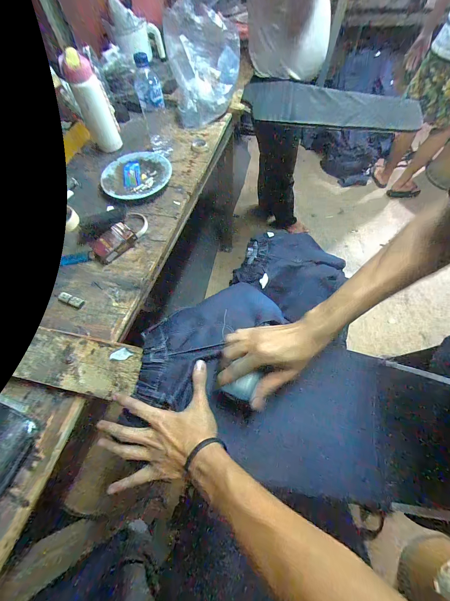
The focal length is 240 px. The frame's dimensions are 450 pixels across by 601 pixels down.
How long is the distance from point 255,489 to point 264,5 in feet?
4.556

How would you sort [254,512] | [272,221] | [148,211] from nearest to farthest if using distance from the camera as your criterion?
[254,512], [148,211], [272,221]

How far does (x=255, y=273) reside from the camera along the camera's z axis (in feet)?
2.992

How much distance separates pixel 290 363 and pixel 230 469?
0.464ft

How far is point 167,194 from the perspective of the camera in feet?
2.116

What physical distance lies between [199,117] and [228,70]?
0.154m

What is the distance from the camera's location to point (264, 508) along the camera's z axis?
0.753 feet

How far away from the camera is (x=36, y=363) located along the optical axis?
414 millimetres

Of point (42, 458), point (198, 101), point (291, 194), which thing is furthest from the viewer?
point (291, 194)

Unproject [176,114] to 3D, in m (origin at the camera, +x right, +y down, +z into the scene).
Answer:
(-0.158, -0.608, 0.778)

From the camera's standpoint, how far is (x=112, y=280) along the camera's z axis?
527 millimetres

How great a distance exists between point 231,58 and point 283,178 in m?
0.793

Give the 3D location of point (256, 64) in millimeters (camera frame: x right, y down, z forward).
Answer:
(159, -1187, 1198)

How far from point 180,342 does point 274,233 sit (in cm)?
75.9

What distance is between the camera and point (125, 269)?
53.7cm

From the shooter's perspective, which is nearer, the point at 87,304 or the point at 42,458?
the point at 42,458

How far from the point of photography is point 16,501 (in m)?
0.347

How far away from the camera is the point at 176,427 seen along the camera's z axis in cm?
32.8

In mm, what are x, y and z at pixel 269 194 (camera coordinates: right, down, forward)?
(292, -701, 1573)

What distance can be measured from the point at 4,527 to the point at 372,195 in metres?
2.576

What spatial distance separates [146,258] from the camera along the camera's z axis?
1.803ft

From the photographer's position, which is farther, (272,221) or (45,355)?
(272,221)
